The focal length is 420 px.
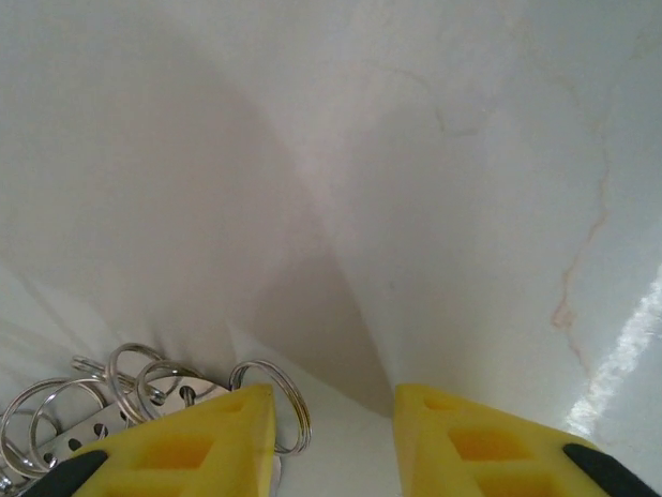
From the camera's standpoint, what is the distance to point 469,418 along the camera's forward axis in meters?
0.073

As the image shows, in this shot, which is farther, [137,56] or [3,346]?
[3,346]

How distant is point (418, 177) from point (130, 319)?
0.076m

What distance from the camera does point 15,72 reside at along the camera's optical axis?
3.73 inches

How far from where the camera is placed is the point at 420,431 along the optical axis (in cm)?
7.1

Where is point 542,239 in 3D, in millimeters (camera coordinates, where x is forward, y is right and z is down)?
(83, 42, -2)

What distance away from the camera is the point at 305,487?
10.4 centimetres

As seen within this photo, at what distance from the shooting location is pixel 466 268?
0.283 ft

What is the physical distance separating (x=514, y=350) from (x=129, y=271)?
0.089 m

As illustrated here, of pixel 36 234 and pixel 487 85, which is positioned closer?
pixel 487 85

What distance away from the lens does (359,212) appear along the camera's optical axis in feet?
0.288

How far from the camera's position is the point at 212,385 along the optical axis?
0.330ft

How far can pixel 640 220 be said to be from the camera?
7.9 centimetres

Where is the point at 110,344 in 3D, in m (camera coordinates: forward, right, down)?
(0.105, -0.055, 0.024)

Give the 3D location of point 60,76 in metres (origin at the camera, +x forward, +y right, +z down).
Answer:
(0.093, -0.061, -0.039)

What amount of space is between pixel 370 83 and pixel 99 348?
91 millimetres

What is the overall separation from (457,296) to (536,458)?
0.112 ft

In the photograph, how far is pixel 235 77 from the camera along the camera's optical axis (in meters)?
0.087

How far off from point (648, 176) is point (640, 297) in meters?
0.023

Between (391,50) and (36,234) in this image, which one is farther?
(36,234)
